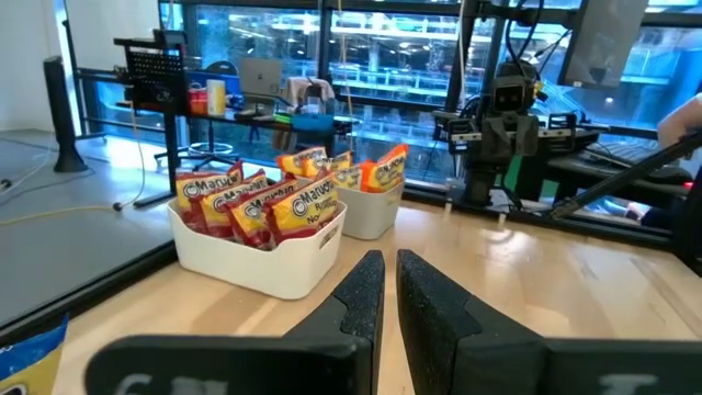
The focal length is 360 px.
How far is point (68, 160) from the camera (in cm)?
304.5
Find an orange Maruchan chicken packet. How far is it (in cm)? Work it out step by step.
Position in the image: (384, 173)
Endpoints: (380, 159), (394, 186)
Size in the image = √((394 - 380)² + (186 - 159)²) = 30 px
Actual size ≈ 5.0 cm
Distance = focal length × actual size / size in the image = 360 × 5.0 / 30 = 60.0 cm
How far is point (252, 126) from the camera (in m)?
2.203
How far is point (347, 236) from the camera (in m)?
0.583
